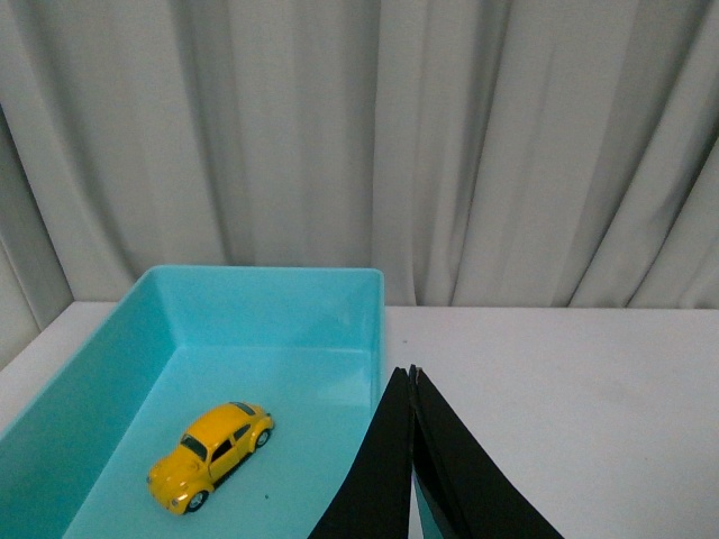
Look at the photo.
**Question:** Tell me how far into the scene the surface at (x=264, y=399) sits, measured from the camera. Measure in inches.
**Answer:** about 17.0 inches

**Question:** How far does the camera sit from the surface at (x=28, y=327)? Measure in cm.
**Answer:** about 51.4 centimeters

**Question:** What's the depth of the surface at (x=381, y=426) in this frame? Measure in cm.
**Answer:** about 7.8 centimeters

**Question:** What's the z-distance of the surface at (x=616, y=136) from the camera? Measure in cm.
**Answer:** about 45.1 centimeters

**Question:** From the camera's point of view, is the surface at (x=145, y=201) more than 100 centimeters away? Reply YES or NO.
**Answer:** NO

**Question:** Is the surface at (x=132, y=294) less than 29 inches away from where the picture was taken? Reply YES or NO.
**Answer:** YES

